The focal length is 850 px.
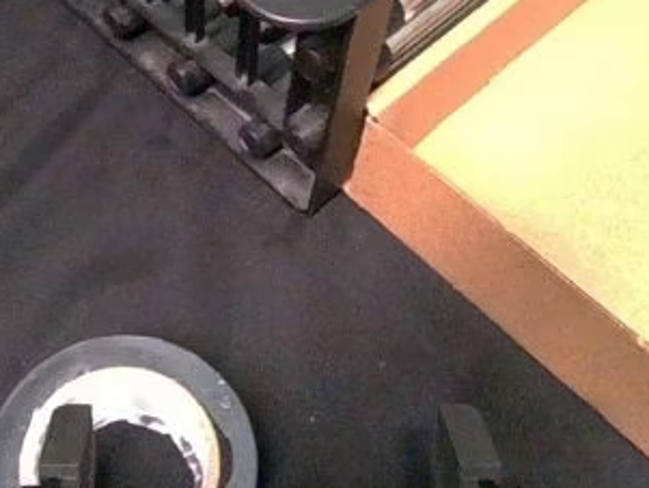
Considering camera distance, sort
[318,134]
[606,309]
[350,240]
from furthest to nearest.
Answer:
[350,240], [318,134], [606,309]

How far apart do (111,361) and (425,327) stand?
0.087 metres

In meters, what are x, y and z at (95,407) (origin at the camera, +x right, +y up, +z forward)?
(-0.054, -0.038, 0.199)

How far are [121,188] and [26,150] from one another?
3.3 centimetres

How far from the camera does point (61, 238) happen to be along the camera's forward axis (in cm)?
23.5

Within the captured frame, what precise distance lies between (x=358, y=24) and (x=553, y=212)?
0.341 feet

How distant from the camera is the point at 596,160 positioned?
10.61 inches

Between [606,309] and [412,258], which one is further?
[412,258]

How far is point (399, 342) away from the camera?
23.2 centimetres

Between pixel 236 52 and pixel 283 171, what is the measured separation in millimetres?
37

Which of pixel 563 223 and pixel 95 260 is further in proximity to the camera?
pixel 563 223

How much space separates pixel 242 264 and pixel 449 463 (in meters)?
0.087

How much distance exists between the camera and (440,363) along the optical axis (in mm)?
230

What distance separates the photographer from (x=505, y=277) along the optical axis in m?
0.222

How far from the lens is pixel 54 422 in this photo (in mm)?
170

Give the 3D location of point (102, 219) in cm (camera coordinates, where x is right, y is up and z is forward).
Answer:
(-6.4, 0.7, 24.0)

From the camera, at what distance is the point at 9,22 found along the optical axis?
0.273 meters

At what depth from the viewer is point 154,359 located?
19.5cm

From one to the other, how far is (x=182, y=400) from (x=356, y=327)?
58 millimetres

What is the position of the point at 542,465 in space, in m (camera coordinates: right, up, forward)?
(0.053, -0.054, 0.220)

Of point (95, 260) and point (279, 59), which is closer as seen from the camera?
point (95, 260)

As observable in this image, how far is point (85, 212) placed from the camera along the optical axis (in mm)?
240

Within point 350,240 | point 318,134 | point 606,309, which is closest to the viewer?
point 606,309
